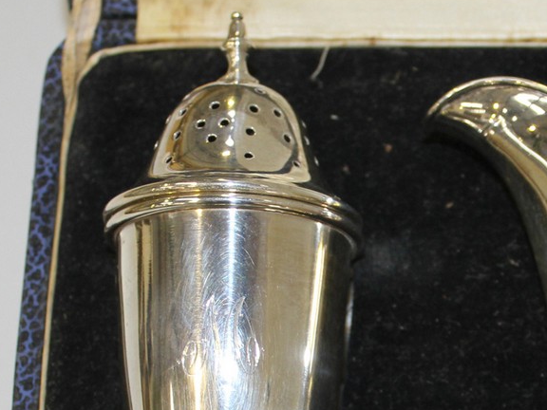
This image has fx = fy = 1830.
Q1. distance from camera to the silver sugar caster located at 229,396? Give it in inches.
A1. 13.2 inches.

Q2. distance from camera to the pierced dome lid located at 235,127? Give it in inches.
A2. 13.7 inches.

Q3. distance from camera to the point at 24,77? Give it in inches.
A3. 17.0 inches.

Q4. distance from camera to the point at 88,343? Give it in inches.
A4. 14.6 inches.

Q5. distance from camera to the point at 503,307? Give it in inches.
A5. 14.8 inches.

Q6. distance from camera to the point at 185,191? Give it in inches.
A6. 13.4 inches.

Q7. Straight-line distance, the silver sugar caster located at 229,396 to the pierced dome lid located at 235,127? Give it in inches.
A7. 2.1 inches.

